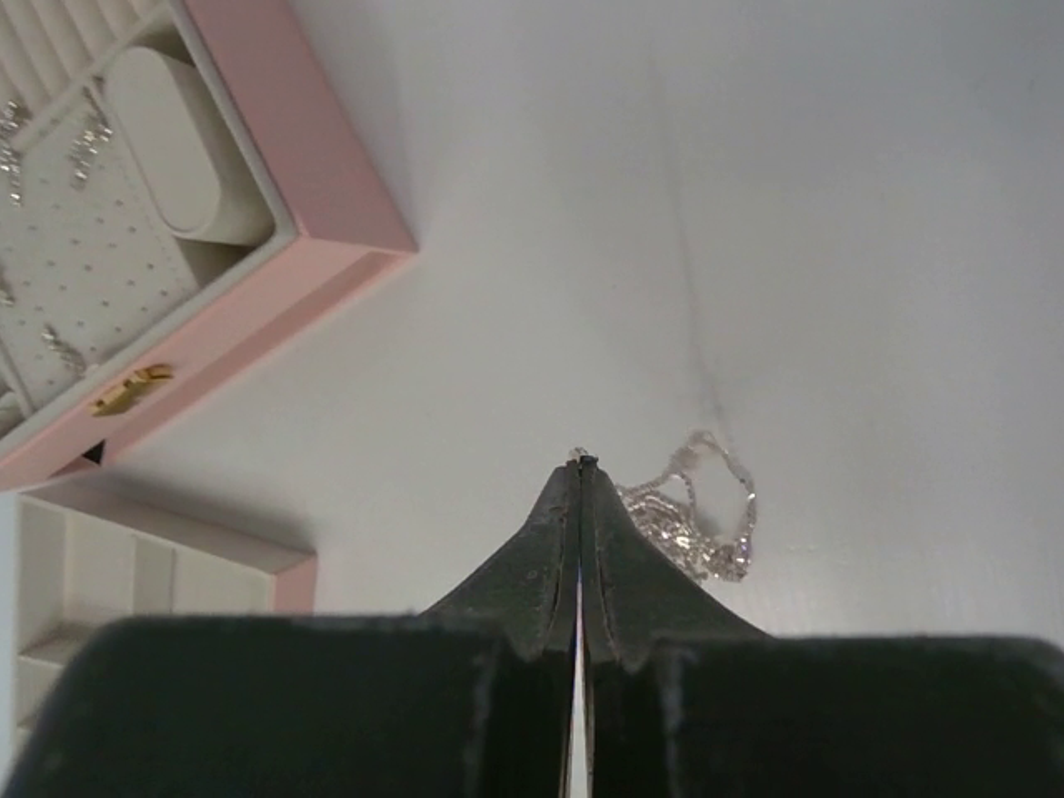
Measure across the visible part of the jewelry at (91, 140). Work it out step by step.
Physical size ≈ 3.2 cm
Edges: (82, 186), (99, 107)
Size in pixels = sqrt((99 - 82)^2 + (186 - 107)^2) = 81 px
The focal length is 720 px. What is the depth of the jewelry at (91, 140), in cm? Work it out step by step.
Distance = focal length * physical size / size in pixels = 720 * 3.2 / 81 = 28.4 cm
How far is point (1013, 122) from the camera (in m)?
0.256
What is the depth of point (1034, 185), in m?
0.256
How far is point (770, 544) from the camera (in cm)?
29.8
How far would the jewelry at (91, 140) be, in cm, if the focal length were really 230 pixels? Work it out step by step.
Distance = focal length * physical size / size in pixels = 230 * 3.2 / 81 = 9.1 cm
